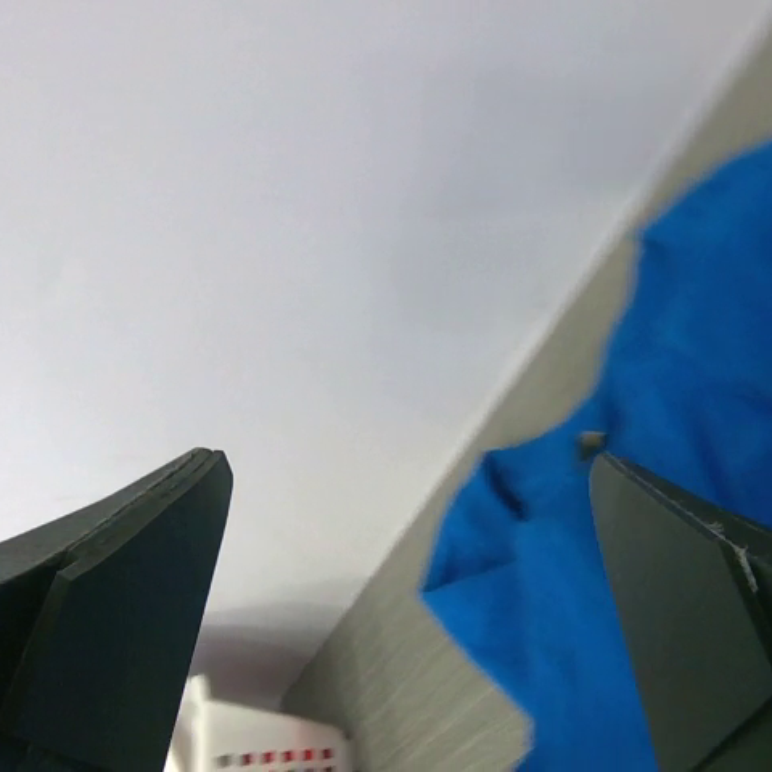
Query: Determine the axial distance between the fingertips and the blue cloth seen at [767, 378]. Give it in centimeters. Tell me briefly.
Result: Close to 3.6 cm.
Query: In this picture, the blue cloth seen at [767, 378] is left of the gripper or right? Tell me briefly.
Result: Right, no doubt.
